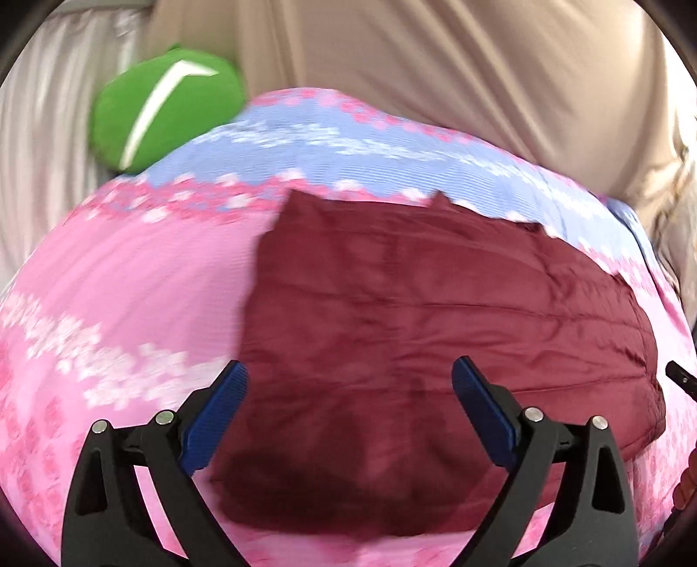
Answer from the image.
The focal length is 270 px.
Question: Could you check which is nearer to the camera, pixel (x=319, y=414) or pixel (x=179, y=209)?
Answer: Pixel (x=319, y=414).

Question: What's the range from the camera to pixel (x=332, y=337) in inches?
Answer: 7.4in.

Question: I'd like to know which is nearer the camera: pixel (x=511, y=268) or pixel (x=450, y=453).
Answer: Pixel (x=450, y=453).

